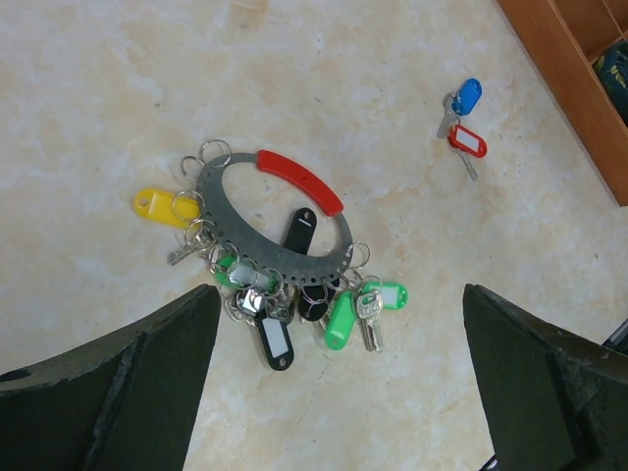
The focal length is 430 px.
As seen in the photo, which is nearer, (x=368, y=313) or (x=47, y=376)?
(x=47, y=376)

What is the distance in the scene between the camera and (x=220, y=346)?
312mm

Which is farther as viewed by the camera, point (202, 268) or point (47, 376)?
point (202, 268)

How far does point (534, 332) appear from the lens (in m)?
0.09

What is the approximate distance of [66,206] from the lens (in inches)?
11.44

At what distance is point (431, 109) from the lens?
410 mm

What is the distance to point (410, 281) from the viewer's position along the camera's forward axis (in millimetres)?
375

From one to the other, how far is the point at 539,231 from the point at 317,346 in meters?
0.28

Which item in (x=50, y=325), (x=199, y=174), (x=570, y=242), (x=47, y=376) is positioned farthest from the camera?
(x=570, y=242)

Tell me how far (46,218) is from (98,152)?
55mm

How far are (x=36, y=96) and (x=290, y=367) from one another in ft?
0.85

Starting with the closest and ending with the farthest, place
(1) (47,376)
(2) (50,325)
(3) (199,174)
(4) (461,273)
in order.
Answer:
(1) (47,376) < (2) (50,325) < (3) (199,174) < (4) (461,273)

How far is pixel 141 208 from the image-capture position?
302mm

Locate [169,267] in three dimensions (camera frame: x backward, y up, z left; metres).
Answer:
(-0.308, -0.023, 0.102)

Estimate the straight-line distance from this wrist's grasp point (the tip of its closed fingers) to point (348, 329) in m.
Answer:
0.20

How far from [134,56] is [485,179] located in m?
0.33

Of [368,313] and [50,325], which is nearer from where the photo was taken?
[50,325]

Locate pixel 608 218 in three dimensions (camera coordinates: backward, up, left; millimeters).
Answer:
(-484, 21, -354)

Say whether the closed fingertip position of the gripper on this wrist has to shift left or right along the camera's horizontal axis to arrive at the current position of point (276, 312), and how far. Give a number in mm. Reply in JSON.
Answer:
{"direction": "left", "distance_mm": 37}

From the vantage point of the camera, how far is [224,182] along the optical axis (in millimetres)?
330

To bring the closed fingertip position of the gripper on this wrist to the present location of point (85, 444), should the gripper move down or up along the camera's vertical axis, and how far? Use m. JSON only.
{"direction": "down", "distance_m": 0.017}

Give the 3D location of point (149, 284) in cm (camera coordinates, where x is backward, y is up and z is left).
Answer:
(-30.2, -3.4, 11.4)

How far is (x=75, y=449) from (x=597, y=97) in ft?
1.78

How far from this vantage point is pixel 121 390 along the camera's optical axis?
85 millimetres

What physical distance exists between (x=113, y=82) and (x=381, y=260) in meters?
0.25

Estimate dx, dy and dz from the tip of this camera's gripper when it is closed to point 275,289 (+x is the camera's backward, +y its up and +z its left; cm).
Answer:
(-17.2, -2.2, 3.8)

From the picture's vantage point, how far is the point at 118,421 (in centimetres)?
8.4
